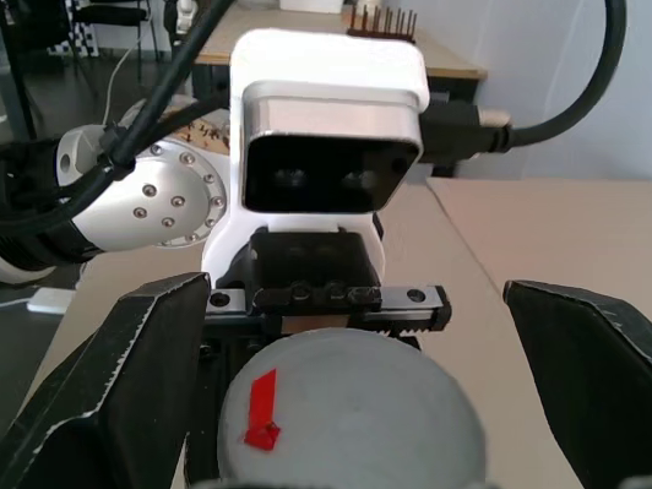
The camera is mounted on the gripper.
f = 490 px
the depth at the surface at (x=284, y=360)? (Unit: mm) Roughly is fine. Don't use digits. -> Ninety-five millimetres.
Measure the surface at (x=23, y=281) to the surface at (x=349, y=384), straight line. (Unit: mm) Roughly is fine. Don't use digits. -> Two hundred eleven millimetres.
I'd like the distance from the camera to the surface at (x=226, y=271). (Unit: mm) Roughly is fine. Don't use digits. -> One hundred sixty-three millimetres.
